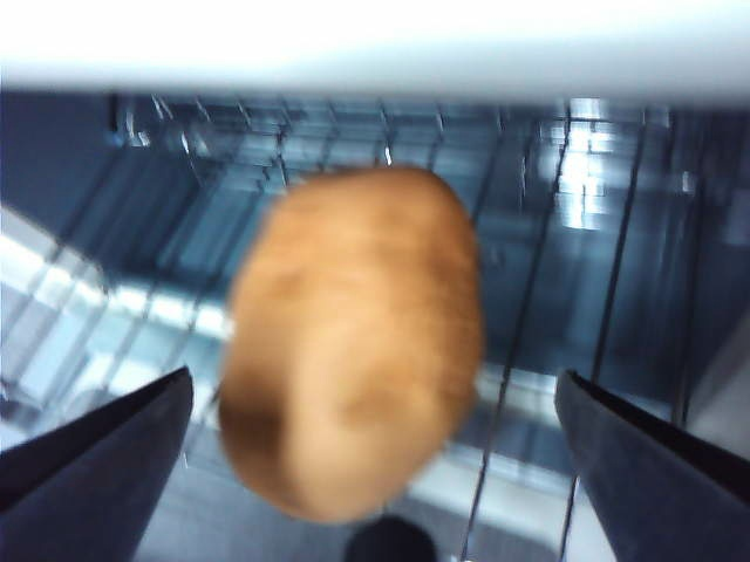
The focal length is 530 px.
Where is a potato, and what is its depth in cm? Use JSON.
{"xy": [352, 340], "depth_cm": 9.9}
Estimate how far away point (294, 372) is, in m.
0.099
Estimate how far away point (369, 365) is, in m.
0.098
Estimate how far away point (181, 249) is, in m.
0.271
